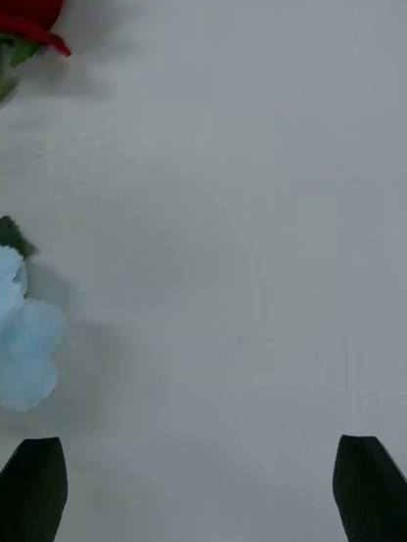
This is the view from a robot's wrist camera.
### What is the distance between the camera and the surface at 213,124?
about 19.6 centimeters

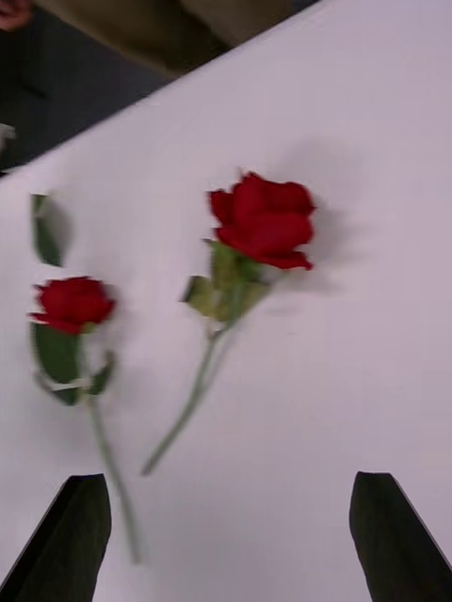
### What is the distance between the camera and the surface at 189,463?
about 34.9 centimeters

